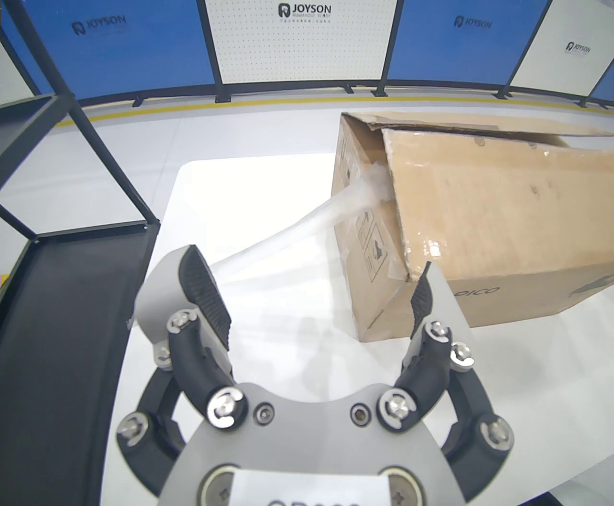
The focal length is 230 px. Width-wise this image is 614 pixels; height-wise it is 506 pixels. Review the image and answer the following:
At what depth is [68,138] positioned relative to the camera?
159.3 cm

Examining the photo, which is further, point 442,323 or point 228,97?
point 228,97

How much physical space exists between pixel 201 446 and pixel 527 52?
351.0 cm

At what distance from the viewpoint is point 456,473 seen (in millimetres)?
55

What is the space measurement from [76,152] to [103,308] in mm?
1768

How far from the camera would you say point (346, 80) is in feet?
6.664

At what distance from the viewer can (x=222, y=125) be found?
1.729 metres

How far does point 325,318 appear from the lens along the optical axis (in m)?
0.298

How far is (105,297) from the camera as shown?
51.2 cm

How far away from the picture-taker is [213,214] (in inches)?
15.45

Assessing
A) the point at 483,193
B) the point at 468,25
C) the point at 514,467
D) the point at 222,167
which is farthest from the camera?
the point at 468,25

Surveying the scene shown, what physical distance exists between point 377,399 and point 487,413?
0.039 m

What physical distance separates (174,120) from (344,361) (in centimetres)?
223.2

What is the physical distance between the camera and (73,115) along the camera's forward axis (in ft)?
1.265

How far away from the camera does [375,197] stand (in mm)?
190

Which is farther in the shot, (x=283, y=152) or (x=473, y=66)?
(x=473, y=66)

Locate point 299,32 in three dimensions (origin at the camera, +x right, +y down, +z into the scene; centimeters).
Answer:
(-10.1, -171.8, 169.0)

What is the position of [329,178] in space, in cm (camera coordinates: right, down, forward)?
(3.5, -14.9, 45.5)

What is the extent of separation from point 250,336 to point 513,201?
0.295 metres

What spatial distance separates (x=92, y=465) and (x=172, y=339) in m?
0.532

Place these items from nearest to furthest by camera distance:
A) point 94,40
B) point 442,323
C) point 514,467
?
point 442,323, point 514,467, point 94,40

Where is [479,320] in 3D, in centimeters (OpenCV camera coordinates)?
(19.5, 7.8, 26.0)

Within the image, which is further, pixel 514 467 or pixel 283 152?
pixel 283 152
